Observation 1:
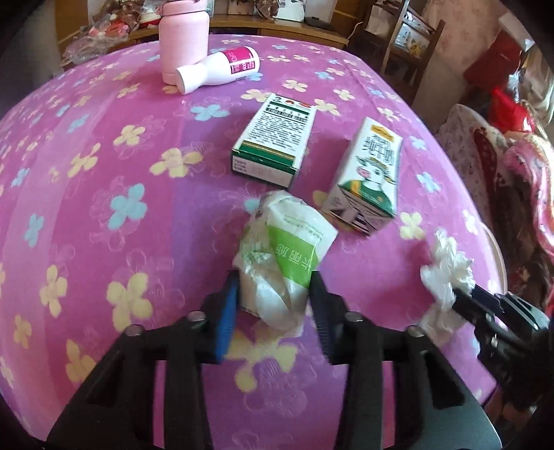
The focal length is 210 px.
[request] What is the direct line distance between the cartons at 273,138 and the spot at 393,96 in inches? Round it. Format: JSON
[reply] {"result_in": 16}
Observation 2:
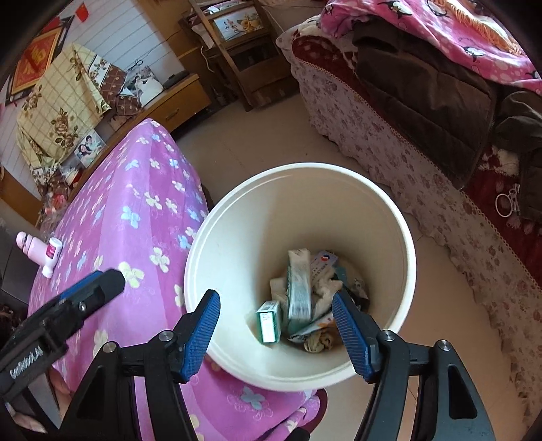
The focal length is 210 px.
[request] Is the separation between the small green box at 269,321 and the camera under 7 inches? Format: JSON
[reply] {"result": false}
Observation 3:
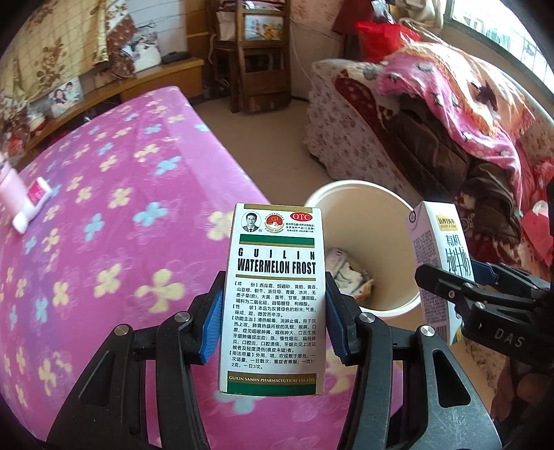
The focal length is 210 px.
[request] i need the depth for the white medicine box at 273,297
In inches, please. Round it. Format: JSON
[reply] {"result_in": 4}
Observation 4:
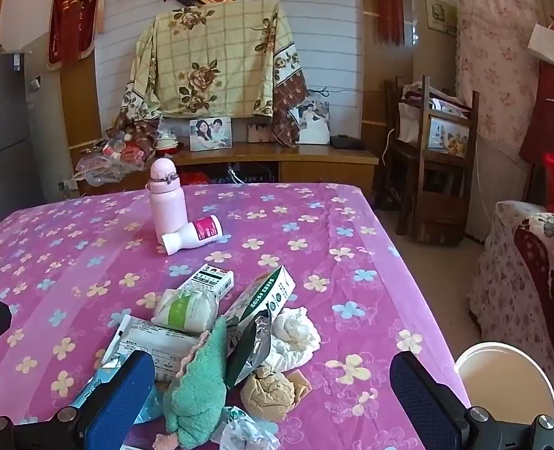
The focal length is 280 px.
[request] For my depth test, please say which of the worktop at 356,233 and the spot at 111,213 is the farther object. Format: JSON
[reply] {"result": "spot at 111,213"}
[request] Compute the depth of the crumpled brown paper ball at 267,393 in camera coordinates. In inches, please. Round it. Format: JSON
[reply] {"result_in": 9}
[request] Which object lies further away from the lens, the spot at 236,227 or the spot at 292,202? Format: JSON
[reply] {"result": "spot at 292,202"}
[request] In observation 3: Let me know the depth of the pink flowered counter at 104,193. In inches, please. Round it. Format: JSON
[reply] {"result_in": 10}
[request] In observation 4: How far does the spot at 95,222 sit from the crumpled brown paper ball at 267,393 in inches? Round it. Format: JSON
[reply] {"result_in": 27}
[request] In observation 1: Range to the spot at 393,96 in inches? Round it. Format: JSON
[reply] {"result_in": 14}
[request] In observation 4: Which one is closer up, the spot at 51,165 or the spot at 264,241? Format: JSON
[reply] {"result": "spot at 264,241"}
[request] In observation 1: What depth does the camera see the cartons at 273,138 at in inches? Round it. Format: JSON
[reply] {"result_in": 6}
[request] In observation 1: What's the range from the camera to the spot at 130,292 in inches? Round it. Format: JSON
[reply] {"result_in": 4}
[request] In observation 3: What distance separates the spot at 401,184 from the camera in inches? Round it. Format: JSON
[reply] {"result_in": 22}
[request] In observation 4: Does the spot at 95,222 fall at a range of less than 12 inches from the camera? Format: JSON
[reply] {"result": false}
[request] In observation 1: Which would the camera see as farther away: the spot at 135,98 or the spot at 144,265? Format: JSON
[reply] {"result": "spot at 135,98"}
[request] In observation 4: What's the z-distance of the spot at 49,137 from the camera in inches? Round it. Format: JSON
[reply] {"result_in": 63}
